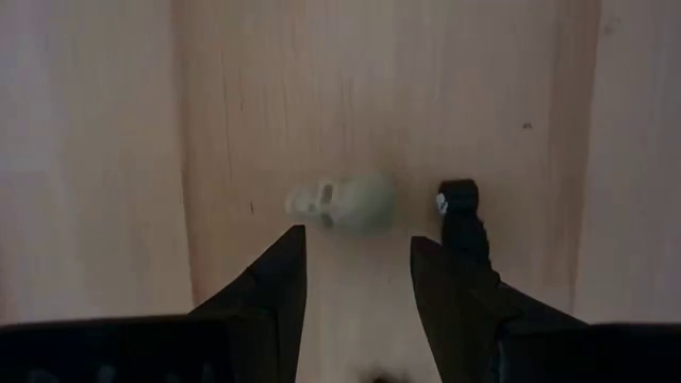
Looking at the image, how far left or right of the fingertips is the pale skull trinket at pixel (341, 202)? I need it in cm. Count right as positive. -1
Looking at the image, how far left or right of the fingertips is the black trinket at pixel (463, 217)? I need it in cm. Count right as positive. +3
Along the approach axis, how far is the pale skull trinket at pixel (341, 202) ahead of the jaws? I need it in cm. 1
